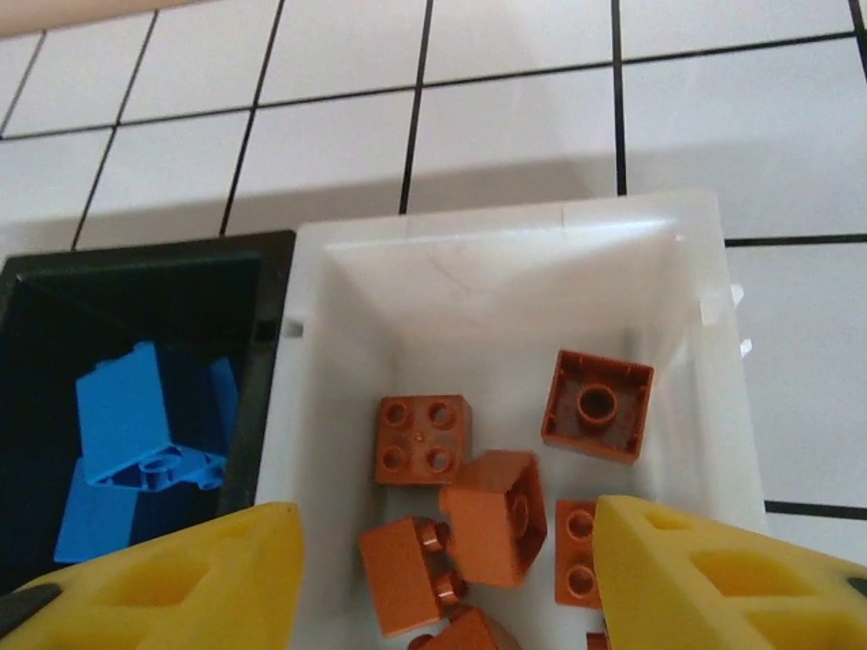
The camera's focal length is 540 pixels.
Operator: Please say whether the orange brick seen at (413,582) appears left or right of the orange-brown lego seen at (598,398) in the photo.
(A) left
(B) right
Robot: A
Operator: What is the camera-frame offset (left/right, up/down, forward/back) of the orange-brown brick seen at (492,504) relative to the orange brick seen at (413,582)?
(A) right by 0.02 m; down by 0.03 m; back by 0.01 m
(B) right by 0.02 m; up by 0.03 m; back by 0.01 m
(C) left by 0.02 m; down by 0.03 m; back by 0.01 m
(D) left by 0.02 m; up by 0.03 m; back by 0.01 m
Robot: B
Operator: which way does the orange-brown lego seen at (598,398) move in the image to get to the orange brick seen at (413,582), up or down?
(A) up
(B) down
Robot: B
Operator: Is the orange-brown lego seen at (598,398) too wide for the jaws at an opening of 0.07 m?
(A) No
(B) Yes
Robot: A
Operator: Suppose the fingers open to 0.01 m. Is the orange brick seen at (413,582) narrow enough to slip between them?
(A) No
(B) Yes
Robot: A
